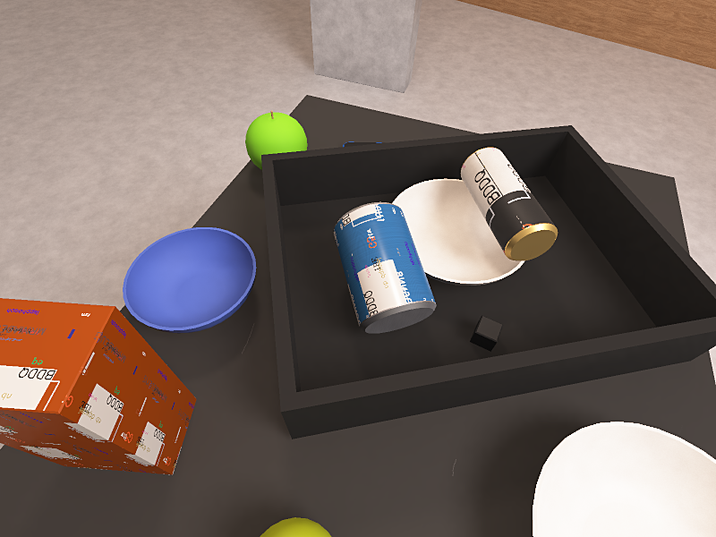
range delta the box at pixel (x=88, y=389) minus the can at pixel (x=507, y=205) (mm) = -181
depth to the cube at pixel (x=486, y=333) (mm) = 379
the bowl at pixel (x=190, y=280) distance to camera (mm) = 433
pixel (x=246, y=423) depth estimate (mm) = 346
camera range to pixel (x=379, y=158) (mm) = 480
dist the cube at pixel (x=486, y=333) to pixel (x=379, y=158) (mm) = 242
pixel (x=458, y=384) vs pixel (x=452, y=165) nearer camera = pixel (x=458, y=384)
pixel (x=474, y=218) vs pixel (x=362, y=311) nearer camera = pixel (x=362, y=311)
